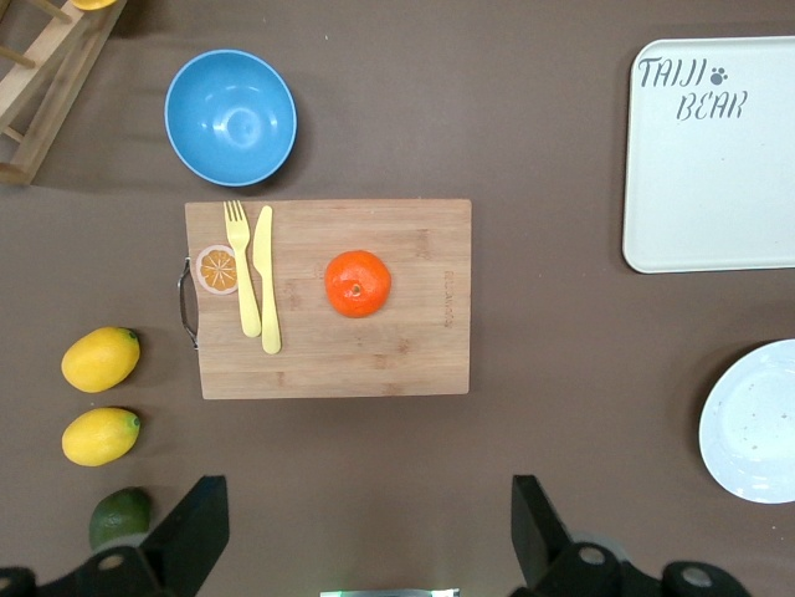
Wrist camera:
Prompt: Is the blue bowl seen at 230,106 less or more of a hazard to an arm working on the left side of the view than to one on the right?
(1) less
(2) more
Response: 2

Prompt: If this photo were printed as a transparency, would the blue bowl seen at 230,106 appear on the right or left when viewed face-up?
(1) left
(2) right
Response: 1

